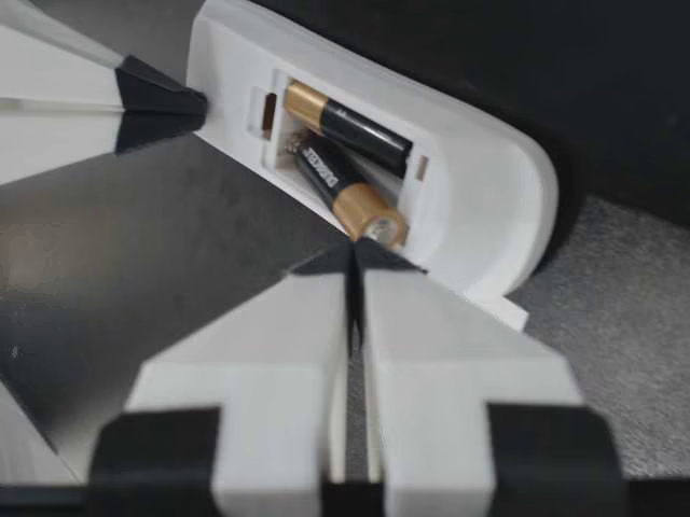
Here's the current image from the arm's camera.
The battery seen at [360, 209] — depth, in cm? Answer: It's about 18.2cm away.
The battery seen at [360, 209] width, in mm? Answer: Around 12mm across.
